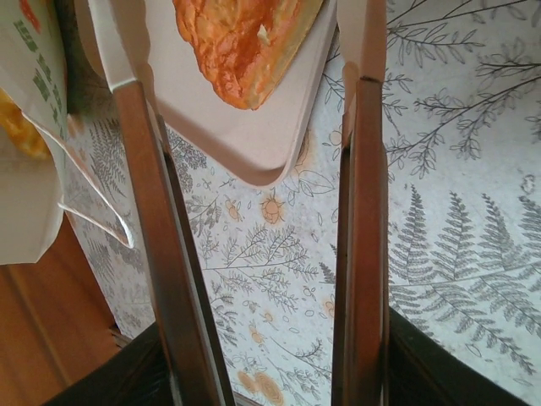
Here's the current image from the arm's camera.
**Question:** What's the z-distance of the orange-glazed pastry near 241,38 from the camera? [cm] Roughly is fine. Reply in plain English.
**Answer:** Estimated at 15 cm.

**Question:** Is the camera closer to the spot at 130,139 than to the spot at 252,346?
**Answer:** yes

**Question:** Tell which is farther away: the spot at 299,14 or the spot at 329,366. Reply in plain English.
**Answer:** The spot at 329,366 is more distant.

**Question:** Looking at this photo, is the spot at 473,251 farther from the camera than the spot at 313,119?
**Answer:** no

